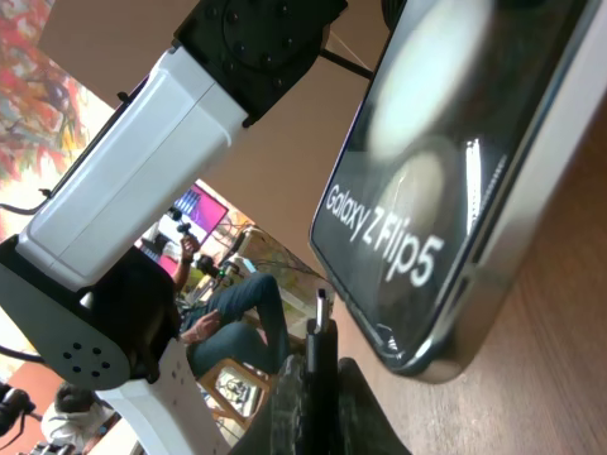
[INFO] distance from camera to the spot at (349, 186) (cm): 9
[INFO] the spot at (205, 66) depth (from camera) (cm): 22
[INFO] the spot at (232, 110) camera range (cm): 23
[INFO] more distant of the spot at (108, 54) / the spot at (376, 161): spot at (108, 54)
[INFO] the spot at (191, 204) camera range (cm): 255
